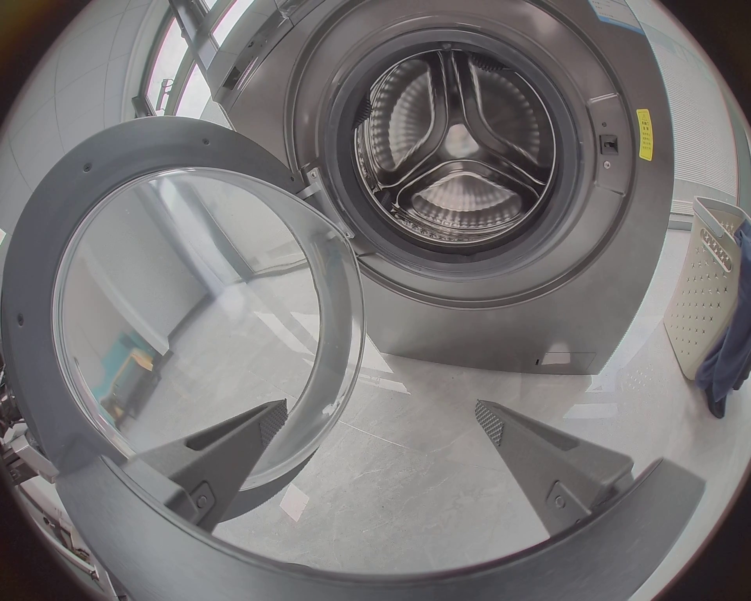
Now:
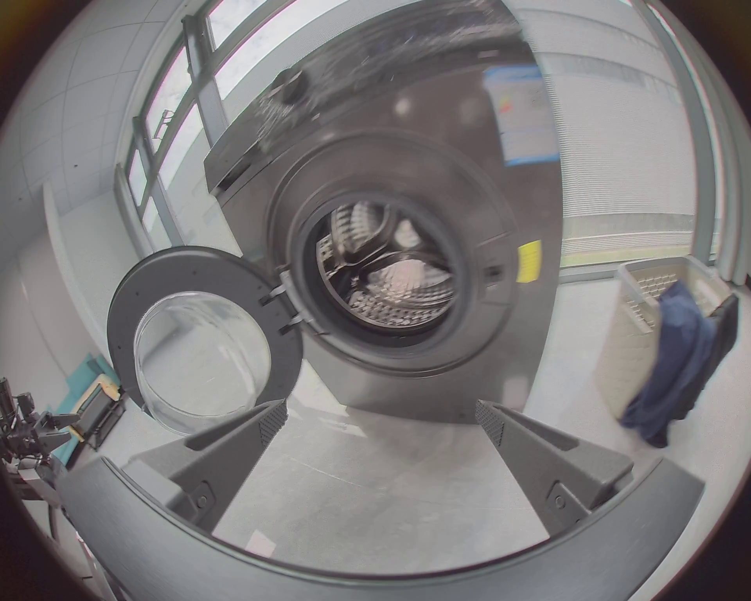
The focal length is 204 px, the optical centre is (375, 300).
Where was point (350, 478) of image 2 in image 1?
[397, 439]
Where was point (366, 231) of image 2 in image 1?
[407, 141]
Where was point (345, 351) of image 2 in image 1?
[395, 277]
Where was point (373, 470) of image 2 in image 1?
[425, 430]
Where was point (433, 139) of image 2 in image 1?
out of view
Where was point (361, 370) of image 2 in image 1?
[416, 303]
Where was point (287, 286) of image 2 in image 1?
[316, 188]
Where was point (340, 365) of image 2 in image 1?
[387, 299]
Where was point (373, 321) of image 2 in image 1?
[430, 239]
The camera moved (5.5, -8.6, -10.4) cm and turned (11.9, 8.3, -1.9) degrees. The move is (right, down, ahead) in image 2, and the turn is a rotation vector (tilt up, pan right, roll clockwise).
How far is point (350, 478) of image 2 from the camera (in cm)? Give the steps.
Match in image 1: (397, 439)
Lens distortion: too large to triangulate
Depth by eye ~ 46.4 cm
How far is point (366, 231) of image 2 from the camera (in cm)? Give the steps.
Match in image 1: (407, 141)
Lens distortion: too large to triangulate
Depth by eye ~ 60.7 cm
